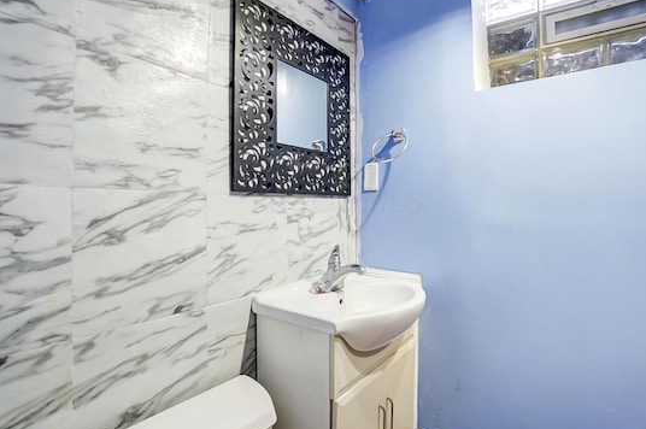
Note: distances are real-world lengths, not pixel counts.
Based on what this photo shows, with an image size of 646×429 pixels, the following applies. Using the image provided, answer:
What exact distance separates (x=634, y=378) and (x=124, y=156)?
1685mm

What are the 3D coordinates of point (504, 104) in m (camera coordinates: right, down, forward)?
(0.75, -0.46, 1.09)

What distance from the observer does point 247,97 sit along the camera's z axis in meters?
0.98

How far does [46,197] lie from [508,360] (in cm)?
154

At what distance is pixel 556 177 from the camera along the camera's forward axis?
1.00m

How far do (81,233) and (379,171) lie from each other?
1.17 meters

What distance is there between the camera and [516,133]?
1072 millimetres

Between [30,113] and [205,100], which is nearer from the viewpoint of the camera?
[30,113]

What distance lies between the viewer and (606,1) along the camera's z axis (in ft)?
3.17

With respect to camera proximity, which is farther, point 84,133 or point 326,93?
point 326,93

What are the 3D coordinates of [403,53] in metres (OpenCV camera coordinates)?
(0.40, -0.80, 1.35)

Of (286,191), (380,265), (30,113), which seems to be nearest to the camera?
(30,113)

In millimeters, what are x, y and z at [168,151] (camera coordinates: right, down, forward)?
(-424, -180, 828)

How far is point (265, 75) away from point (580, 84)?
1.14 meters

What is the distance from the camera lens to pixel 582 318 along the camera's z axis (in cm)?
97

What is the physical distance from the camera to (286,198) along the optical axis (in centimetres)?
116

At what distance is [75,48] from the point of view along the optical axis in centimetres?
68

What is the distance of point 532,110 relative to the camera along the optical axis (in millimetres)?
1034

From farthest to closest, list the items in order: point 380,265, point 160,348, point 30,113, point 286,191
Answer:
1. point 380,265
2. point 286,191
3. point 160,348
4. point 30,113

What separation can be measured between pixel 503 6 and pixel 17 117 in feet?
5.63

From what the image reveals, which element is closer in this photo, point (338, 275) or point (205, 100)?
point (205, 100)

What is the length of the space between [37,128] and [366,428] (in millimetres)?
1169

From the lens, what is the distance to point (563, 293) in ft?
3.30
